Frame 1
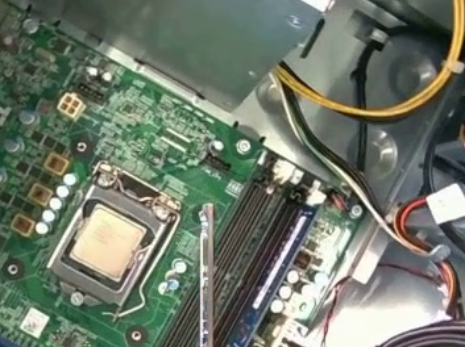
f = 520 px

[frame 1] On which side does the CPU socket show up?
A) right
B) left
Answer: B
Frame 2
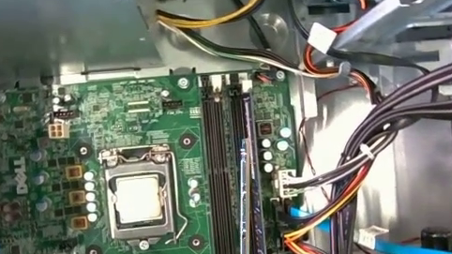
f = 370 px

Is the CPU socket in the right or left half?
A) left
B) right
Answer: A
